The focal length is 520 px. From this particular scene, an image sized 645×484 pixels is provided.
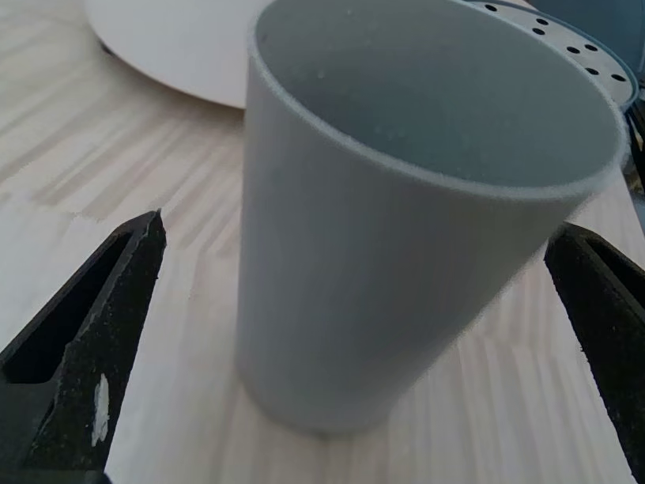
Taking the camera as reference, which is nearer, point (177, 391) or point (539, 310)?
point (177, 391)

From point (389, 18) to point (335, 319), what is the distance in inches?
3.20

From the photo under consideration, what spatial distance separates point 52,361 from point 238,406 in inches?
3.62

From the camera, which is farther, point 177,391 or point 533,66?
point 177,391

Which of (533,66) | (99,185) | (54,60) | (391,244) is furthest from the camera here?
(54,60)

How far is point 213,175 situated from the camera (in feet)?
0.824

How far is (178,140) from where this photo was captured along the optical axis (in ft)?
0.867

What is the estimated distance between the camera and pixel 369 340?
0.416 ft

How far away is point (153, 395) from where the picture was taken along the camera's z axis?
16.9 cm

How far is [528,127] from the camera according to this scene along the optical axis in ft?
0.439

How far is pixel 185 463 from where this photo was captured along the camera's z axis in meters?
0.156

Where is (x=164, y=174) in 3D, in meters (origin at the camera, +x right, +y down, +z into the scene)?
(-0.076, -0.033, 0.245)

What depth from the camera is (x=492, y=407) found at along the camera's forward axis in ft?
0.631

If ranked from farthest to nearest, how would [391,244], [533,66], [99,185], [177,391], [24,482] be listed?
[99,185] → [177,391] → [533,66] → [391,244] → [24,482]

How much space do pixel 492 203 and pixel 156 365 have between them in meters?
0.133

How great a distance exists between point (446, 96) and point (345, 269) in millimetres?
68

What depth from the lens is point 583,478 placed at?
180mm

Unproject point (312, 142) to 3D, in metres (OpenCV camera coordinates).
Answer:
(-0.002, -0.018, 0.094)

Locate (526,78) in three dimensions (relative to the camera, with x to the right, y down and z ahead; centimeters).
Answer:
(5.3, -4.2, 13.3)

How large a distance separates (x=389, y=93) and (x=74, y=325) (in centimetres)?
10.5

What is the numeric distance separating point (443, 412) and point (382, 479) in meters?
0.036

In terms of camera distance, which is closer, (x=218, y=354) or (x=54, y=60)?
(x=218, y=354)

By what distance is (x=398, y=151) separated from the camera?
159mm
